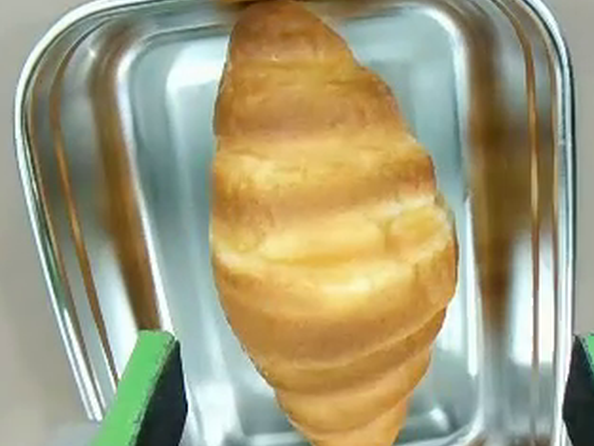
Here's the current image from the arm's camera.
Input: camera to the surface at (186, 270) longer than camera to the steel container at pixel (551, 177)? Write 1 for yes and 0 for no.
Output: 1
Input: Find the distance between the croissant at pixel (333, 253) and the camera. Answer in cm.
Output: Approximately 16.8 cm
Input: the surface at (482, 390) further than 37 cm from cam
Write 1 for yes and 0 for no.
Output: 0
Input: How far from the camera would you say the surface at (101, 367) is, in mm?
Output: Approximately 177 mm
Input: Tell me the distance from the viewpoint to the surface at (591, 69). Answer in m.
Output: Approximately 0.198 m
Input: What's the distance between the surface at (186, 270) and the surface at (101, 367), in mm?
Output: Approximately 50 mm
